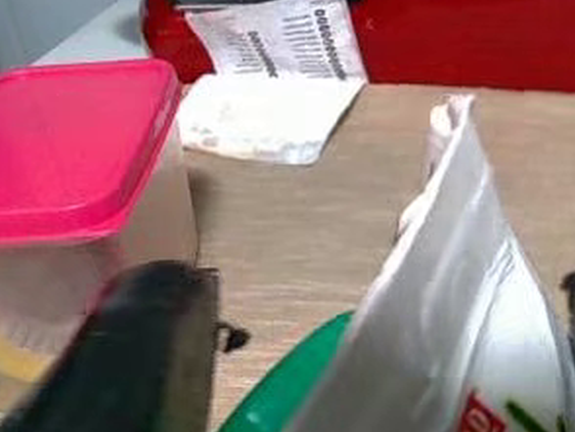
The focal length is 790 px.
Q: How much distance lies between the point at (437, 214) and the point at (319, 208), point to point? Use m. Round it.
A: 0.20 m
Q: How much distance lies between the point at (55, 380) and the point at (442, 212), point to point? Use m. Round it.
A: 0.05 m
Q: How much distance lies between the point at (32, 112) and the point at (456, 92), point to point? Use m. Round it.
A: 0.20 m
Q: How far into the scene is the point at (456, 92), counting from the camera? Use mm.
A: 353 mm
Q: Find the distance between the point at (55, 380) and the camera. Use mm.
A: 71 mm
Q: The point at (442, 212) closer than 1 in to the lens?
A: no
